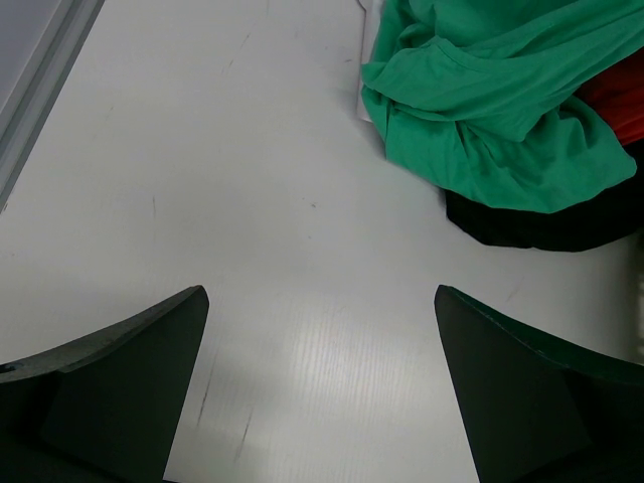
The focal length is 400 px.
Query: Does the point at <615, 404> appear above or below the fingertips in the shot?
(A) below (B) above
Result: A
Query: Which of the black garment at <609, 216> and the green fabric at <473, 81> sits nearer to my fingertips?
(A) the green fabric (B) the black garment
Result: A
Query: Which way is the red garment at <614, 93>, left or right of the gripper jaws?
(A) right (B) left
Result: A
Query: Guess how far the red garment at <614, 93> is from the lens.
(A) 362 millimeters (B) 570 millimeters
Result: A
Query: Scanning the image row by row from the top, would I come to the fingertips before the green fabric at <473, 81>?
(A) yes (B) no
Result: B
